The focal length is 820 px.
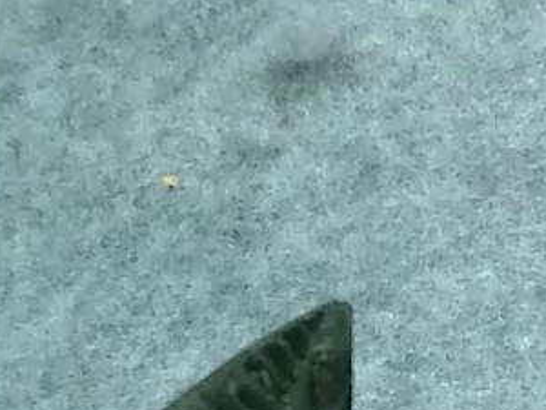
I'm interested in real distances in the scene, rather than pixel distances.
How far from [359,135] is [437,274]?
34 mm

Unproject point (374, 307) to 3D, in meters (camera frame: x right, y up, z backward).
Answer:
(0.021, -0.021, -0.172)

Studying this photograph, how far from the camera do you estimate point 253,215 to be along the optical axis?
0.579 ft

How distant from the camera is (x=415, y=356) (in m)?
0.171

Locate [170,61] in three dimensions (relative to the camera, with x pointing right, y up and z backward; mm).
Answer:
(-22, 31, -183)

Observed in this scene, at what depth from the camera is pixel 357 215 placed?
17.3cm

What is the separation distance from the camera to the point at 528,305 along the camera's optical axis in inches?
6.61

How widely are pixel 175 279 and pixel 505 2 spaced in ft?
0.304

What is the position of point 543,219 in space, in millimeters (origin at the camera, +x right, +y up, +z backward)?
(57, -3, -168)

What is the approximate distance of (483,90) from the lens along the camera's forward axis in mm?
172

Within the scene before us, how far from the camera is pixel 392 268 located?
0.172m

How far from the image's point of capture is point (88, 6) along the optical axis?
18.6cm

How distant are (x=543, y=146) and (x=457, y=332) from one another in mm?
44

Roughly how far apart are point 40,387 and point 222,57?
0.258ft

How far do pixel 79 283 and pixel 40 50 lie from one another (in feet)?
0.167

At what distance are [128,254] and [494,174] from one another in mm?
79

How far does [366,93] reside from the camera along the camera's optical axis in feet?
0.575

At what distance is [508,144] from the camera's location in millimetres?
170
